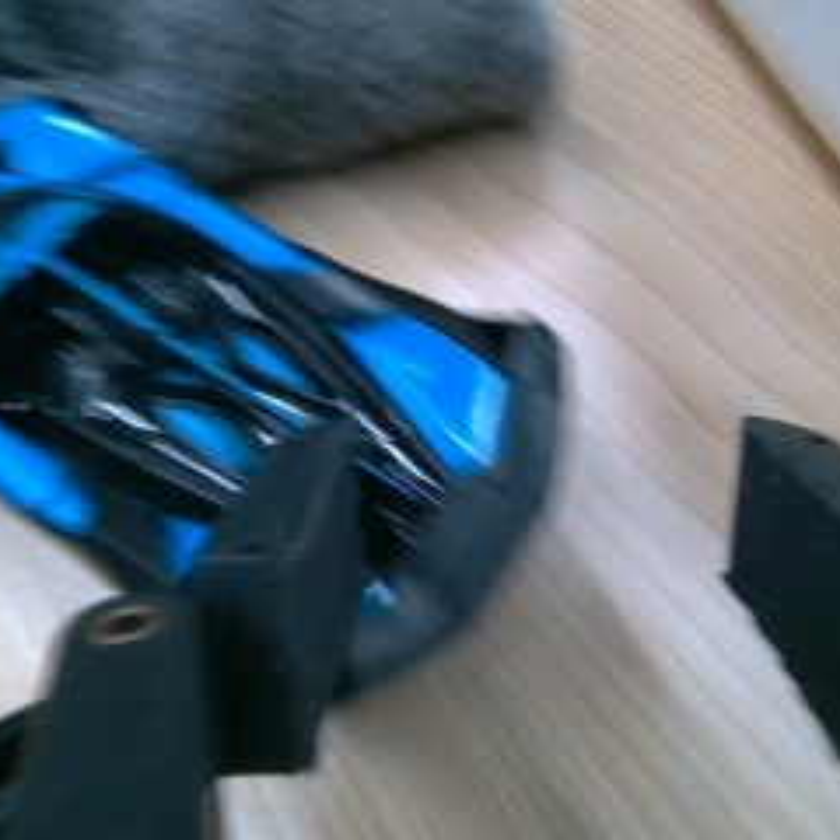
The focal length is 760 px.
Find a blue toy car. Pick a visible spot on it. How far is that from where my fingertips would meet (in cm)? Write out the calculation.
Where the fingertips would meet: pixel (545, 464), depth: about 11.2 cm
Blue toy car: pixel (47, 306), depth: about 13.3 cm
Forward = object depth - fingertip depth = 13.3 - 11.2 = 2.1 cm
Right of the fingertips: about -8.6 cm
Down from the fingertips: about -2.6 cm
Distance = sqrt(forward^2 + right^2 + down^2) = sqrt(2.1^2 + (-8.6)^2 + (-2.6)^2) = 9.2 cm
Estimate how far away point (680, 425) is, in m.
0.147
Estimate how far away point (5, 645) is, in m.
0.127
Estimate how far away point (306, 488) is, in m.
0.081
